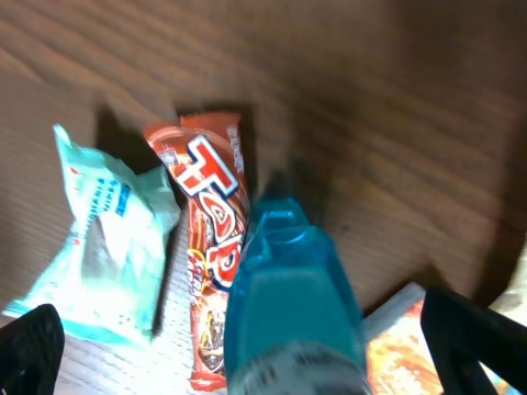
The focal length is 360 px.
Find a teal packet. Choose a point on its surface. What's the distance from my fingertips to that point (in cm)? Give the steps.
Where the fingertips would meet: pixel (229, 326), depth ~ 9.5 cm
Teal packet: pixel (100, 280), depth ~ 19.1 cm
Forward = object depth - fingertip depth = 19.1 - 9.5 = 9.6 cm
Right of the fingertips ~ -7.0 cm
Down from the fingertips ~ 1.1 cm
Distance = sqrt(forward**2 + right**2 + down**2) = sqrt(9.6**2 + (-7.0)**2 + 1.1**2) = 11.9 cm
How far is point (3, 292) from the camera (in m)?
0.24
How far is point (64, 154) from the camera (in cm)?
19.1
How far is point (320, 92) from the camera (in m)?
0.21
